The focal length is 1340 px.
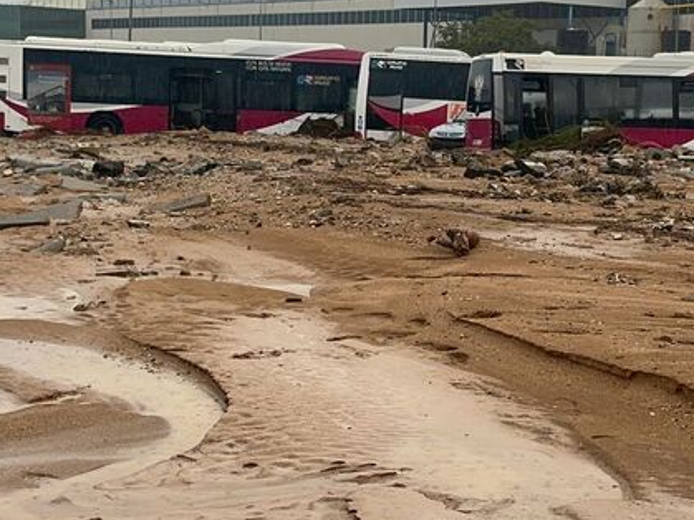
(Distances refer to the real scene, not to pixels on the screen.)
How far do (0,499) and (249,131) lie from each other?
3212cm

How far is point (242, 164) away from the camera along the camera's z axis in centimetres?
2619

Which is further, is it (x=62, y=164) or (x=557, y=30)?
(x=557, y=30)

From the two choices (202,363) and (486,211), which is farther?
(486,211)

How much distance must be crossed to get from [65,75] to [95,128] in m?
1.60

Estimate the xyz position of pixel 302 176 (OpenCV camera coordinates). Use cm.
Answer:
(-77, -145, 2343)

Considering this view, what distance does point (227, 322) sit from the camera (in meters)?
11.7

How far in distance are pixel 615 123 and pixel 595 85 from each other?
1.06 meters

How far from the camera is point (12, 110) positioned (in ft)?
122

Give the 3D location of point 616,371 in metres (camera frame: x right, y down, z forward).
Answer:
(1.89, 0.78, 9.22)

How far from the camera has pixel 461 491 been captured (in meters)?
7.09

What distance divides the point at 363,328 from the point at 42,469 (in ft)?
14.1

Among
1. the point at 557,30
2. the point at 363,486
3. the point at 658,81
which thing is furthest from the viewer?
the point at 557,30

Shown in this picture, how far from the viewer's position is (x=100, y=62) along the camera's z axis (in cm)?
3710

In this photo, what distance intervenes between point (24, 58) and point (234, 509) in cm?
3164

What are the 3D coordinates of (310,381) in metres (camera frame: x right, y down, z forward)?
(-0.25, 0.86, 9.45)

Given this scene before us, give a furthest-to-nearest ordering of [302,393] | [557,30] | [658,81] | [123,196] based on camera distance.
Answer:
[557,30], [658,81], [123,196], [302,393]

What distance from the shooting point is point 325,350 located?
34.6 feet

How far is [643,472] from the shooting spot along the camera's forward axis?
7.32m

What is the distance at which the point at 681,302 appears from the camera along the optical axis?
1157 centimetres

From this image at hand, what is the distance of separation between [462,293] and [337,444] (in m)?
4.55

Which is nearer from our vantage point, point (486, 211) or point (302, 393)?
point (302, 393)

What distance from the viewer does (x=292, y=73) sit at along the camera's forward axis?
38473 millimetres
